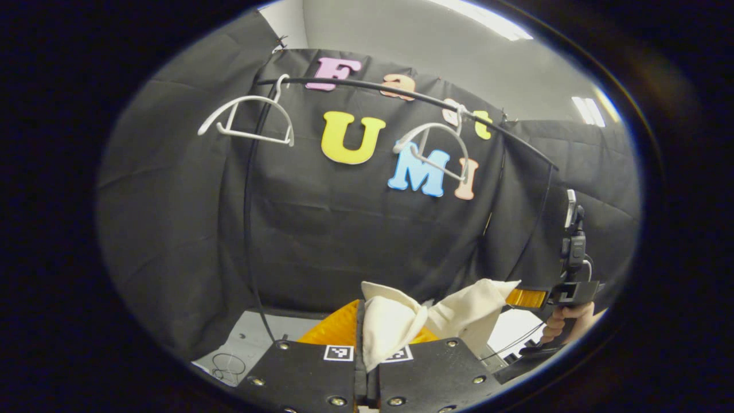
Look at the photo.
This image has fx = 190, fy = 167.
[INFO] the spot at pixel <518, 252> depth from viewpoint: 0.955 m
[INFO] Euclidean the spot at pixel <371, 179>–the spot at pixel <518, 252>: 1.205 m
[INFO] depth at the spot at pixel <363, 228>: 0.997 m
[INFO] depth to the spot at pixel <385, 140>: 0.938 m
